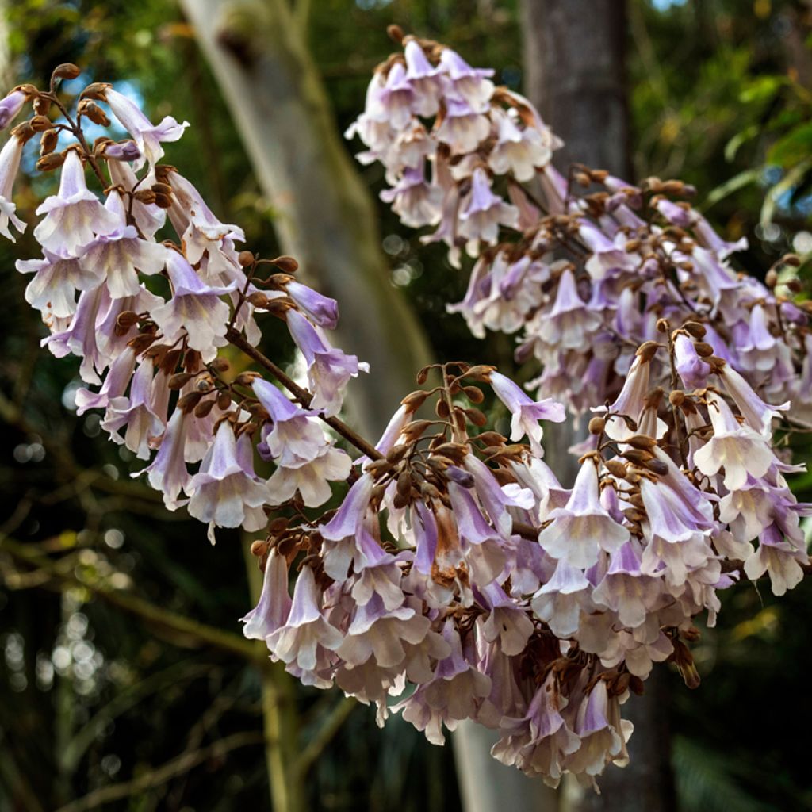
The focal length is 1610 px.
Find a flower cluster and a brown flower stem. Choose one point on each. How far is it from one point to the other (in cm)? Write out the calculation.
Flower cluster: at (450, 143), depth ≈ 106.5 cm
Brown flower stem: at (302, 395), depth ≈ 74.6 cm
Offset in the image plane ≈ 18.5 cm
Depth offset = 106.5 - 74.6 = 31.9 cm
Straight-line distance = √(offset in the image plane² + depth offset²) = √(18.5² + 31.9²) = 36.9 cm
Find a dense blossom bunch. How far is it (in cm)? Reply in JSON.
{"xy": [438, 484], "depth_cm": 71.5}
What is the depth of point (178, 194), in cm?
74.3
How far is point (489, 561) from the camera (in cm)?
69.5
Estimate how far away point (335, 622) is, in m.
0.722
